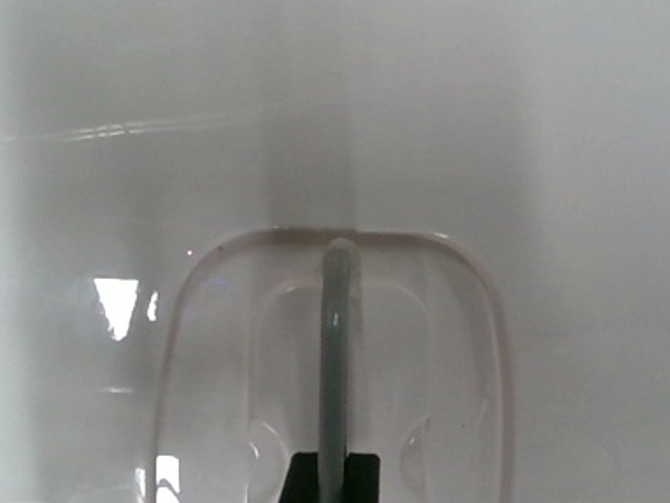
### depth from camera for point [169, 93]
19.5 cm

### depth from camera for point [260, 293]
20.7 cm

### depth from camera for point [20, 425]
19.4 cm

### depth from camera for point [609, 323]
21.6 cm

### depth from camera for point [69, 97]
19.0 cm

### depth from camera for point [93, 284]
20.0 cm

